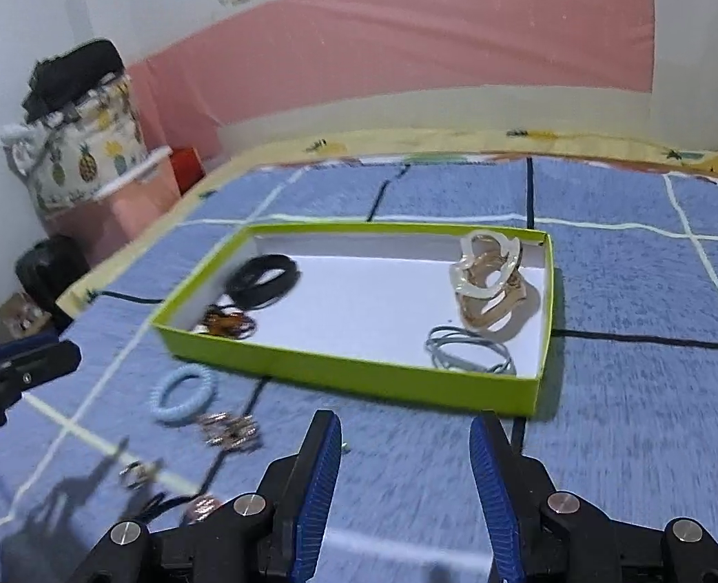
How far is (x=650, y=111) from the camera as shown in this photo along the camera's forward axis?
3.457 feet

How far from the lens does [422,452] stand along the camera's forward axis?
8.20 inches

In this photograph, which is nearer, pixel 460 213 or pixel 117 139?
pixel 460 213

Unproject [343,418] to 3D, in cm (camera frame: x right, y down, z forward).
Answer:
(-1.0, 7.3, 23.7)

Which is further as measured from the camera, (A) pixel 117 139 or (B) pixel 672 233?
(A) pixel 117 139

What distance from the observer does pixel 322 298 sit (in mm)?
335

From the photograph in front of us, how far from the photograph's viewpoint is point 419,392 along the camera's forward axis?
225mm

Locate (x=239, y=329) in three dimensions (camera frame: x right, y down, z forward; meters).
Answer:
(-0.091, 0.028, 0.314)

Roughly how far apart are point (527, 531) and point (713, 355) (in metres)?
0.244

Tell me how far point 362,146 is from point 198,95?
0.859 m

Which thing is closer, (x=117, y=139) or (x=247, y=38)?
(x=117, y=139)

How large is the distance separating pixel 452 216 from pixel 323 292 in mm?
157

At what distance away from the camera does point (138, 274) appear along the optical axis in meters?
0.454

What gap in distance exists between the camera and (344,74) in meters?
1.414

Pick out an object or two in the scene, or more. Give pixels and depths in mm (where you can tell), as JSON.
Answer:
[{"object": "jewelled brooch", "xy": [230, 430], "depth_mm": 243}, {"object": "gold ring", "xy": [138, 473]}, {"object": "pale blue spiral tie", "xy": [183, 395]}, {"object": "green tray", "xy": [351, 368], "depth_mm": 234}, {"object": "black bracelet", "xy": [264, 278]}, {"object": "black cord", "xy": [202, 506]}]

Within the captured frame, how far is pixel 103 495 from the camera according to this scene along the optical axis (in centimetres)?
21.5

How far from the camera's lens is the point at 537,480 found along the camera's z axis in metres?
0.082

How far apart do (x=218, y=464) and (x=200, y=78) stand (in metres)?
1.852
